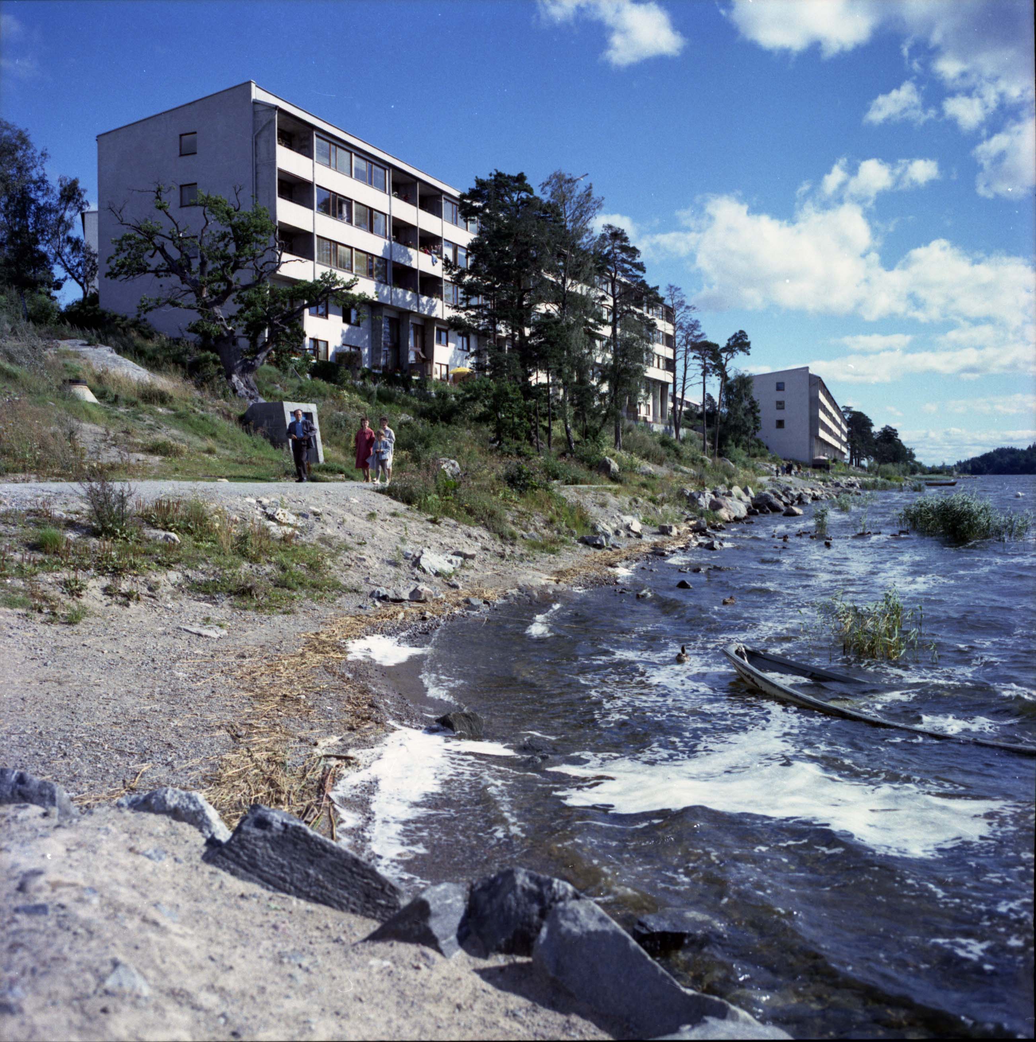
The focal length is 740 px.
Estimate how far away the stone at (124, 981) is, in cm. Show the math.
Endpoints: (107, 976), (149, 994)
Actual span ≈ 16.1 cm
Apparent span = √((149 - 107)² + (994 - 976)²) = 46 px
Distance = focal length × actual span / apparent span = 740 × 16.1 / 46 = 259.0 cm
